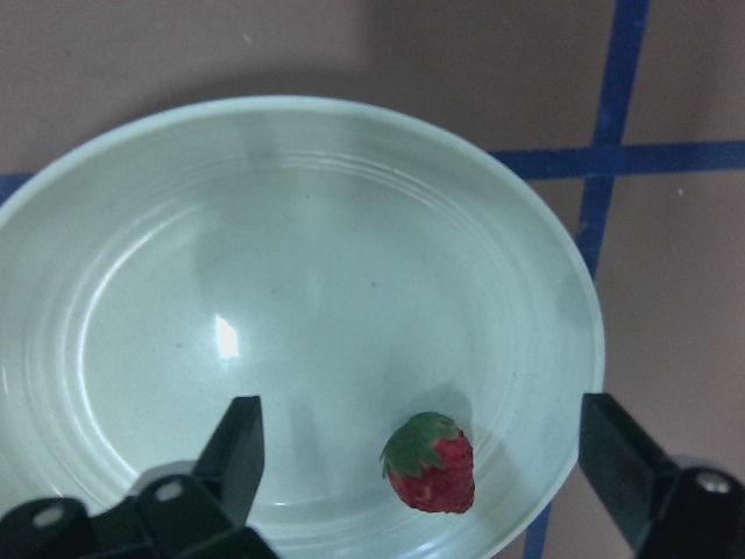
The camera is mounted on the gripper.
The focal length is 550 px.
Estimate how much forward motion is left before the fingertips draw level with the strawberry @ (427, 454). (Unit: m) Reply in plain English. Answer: The forward offset of the strawberry @ (427, 454) from the gripper's fingertips along the gripper's pointing direction is 0.024 m.
